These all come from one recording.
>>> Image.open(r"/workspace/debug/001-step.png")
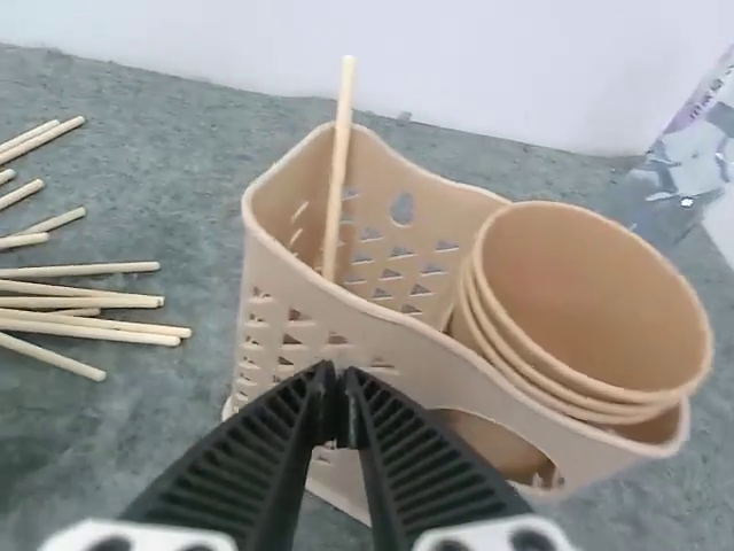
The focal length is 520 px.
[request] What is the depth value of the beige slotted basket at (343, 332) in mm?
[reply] Approximately 170 millimeters.
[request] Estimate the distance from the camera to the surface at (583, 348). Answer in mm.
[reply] It's roughly 204 millimeters from the lens.
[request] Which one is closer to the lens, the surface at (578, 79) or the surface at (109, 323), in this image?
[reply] That's the surface at (109, 323).
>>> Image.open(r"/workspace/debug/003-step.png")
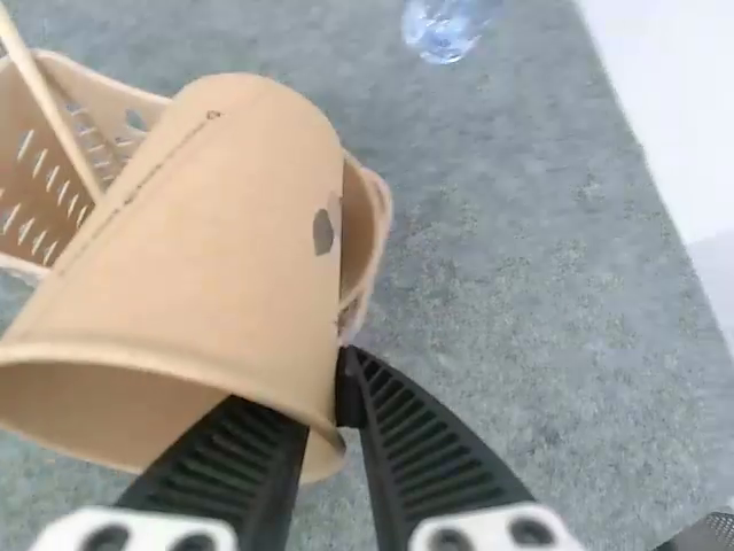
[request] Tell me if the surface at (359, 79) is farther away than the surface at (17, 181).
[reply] yes
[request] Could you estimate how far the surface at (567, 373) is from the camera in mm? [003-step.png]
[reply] Approximately 391 millimeters.
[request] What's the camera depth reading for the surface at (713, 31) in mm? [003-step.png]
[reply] Its depth is about 414 millimeters.
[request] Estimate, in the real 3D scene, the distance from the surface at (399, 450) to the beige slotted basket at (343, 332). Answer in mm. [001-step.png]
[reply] Estimated: 76 millimeters.
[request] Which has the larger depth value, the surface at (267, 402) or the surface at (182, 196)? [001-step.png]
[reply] The farther one is the surface at (182, 196).
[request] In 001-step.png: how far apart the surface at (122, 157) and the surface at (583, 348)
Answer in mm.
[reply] They're about 316 millimeters apart.
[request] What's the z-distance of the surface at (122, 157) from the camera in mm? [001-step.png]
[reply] 361 millimeters from the camera.
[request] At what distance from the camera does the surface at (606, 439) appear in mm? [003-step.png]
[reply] Close to 385 millimeters.
